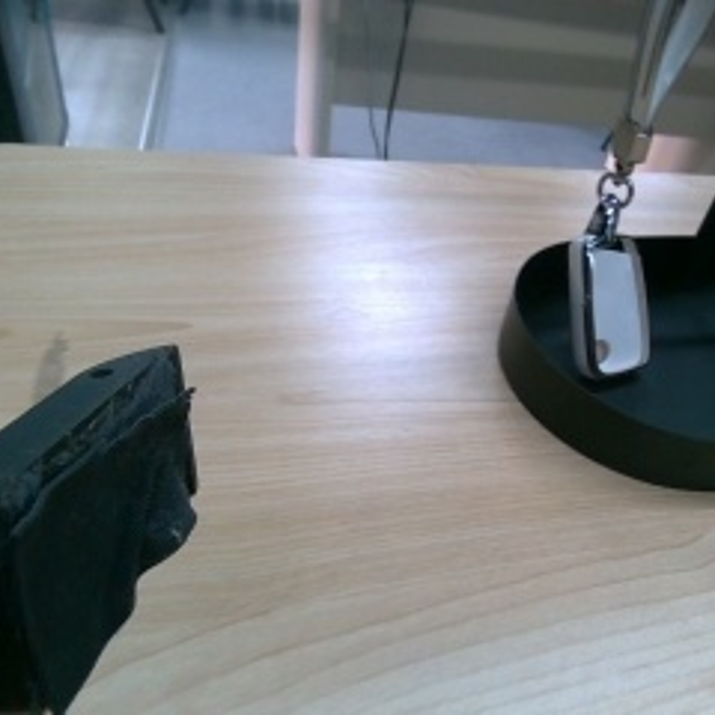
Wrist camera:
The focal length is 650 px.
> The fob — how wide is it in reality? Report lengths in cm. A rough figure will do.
4 centimeters
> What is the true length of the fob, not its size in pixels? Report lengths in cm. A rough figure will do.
6 centimeters
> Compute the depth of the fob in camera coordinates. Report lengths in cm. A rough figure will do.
30 centimeters
